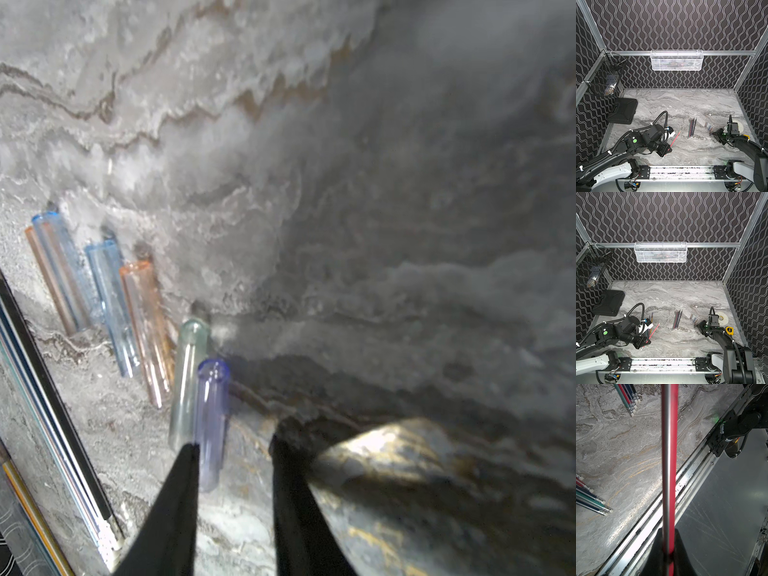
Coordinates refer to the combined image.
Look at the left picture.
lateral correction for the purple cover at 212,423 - left
